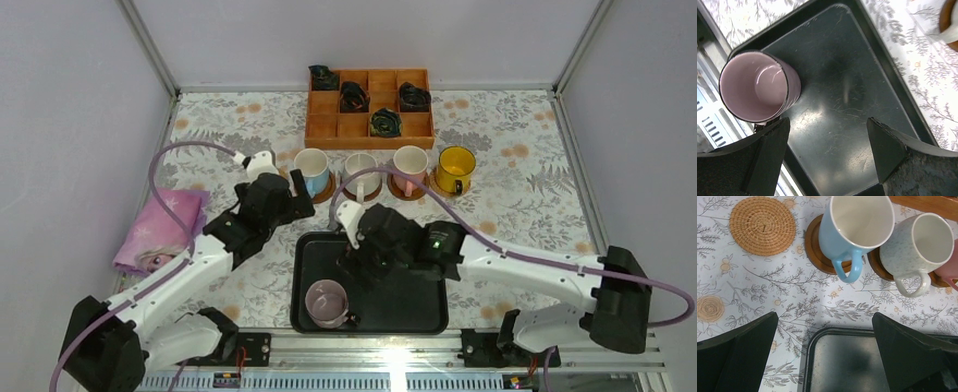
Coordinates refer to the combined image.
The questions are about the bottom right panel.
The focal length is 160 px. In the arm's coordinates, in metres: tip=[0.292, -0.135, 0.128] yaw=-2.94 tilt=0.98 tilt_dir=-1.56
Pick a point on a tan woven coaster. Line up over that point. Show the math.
Tan woven coaster: pixel (762, 225)
Going straight down, the gripper lands at: (805, 312)
Gap right in the image ≈ -0.072 m
Gap up in the image ≈ 0.137 m
Image right, in the arm's axes = (cos(yaw), sin(yaw)) = (cos(-2.94), sin(-2.94)) = (-0.980, -0.200)
Image up, in the arm's axes = (-sin(yaw), cos(yaw)) = (0.200, -0.980)
Move = gap right × image right + gap up × image up = -0.072 × (-0.980, -0.200) + 0.137 × (0.200, -0.980) = (0.098, -0.120) m
Goal = tip + move = (0.292, -0.135) + (0.098, -0.120) = (0.390, -0.255) m
Distance to move = √(0.098² + (-0.120)²) = 0.155 m
Lined up before the move (within 0.02 m)? 0.155 ≥ 0.02, so no
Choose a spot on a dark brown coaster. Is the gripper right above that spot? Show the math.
Dark brown coaster: pixel (813, 249)
Going straight down, the gripper lands at: (805, 312)
Gap right in the image ≈ 0.009 m
Gap up in the image ≈ 0.105 m
Image right, in the arm's axes = (cos(yaw), sin(yaw)) = (cos(-2.94), sin(-2.94)) = (-0.980, -0.200)
Image up, in the arm's axes = (-sin(yaw), cos(yaw)) = (0.200, -0.980)
Move = gap right × image right + gap up × image up = 0.009 × (-0.980, -0.200) + 0.105 × (0.200, -0.980) = (0.012, -0.105) m
Goal = tip + move = (0.292, -0.135) + (0.012, -0.105) = (0.304, -0.240) m
Distance to move = √(0.012² + (-0.105)²) = 0.106 m
Lined up (within 0.02 m)? 0.106 ≥ 0.02, so no
